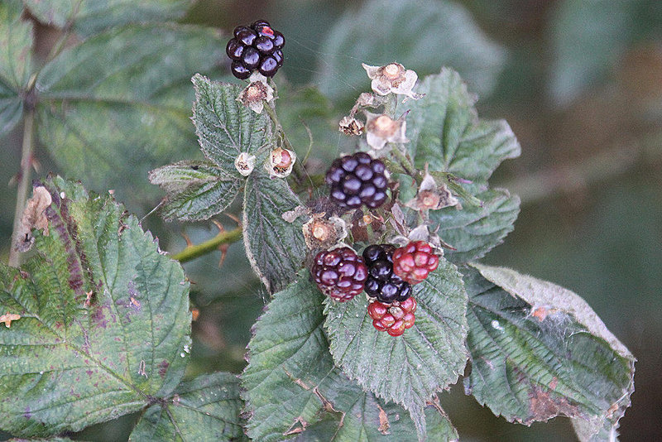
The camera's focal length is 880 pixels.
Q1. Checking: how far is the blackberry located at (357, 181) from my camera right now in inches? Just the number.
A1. 8.5

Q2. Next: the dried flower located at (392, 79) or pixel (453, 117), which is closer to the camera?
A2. dried flower located at (392, 79)

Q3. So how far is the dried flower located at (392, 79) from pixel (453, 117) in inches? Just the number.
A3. 2.3

